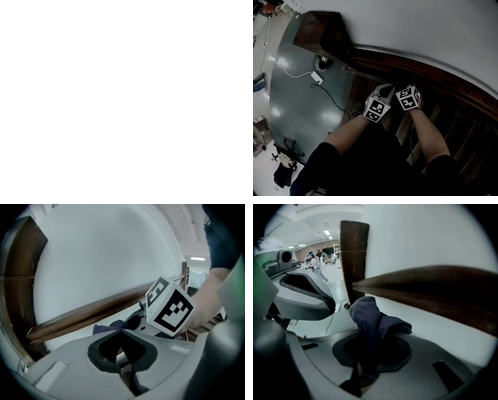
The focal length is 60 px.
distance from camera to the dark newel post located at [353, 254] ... 265mm.
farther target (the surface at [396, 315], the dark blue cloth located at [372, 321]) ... The surface at [396, 315].
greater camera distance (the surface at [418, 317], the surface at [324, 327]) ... The surface at [324, 327].
